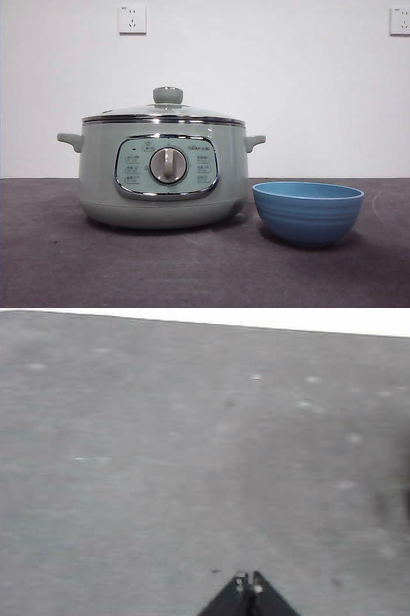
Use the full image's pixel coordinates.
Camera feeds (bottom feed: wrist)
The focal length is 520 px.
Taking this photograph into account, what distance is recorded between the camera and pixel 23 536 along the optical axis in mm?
334

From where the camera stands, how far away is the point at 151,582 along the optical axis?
0.301 metres

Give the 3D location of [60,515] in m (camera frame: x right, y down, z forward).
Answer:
(-0.096, 0.036, 0.355)

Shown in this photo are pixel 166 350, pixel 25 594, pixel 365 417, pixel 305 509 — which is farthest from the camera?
pixel 166 350

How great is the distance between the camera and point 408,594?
29.4cm

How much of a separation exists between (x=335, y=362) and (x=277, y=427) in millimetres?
208

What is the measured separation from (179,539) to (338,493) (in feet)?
0.430

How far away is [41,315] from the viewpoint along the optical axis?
2.459 feet

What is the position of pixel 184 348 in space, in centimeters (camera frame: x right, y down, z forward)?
(-2.5, -14.2, 66.1)

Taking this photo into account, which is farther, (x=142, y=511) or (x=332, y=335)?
(x=332, y=335)

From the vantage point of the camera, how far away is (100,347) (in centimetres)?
65.1

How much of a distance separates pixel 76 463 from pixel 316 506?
0.612 feet

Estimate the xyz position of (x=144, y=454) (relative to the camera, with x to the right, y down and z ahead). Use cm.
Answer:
(-4.9, -0.6, 42.7)

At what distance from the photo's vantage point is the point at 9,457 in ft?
1.362

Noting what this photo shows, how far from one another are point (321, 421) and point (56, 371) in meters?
0.288

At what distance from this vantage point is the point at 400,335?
0.742 metres

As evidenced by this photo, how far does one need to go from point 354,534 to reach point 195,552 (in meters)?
0.109

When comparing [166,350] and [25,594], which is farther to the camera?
[166,350]

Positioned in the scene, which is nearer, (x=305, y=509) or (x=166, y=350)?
(x=305, y=509)

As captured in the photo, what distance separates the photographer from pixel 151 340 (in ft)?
2.239

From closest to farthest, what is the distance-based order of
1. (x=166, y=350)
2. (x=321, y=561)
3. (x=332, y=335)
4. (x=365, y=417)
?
(x=321, y=561) → (x=365, y=417) → (x=166, y=350) → (x=332, y=335)

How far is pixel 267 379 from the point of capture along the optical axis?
584mm

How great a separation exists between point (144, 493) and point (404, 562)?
0.185 meters
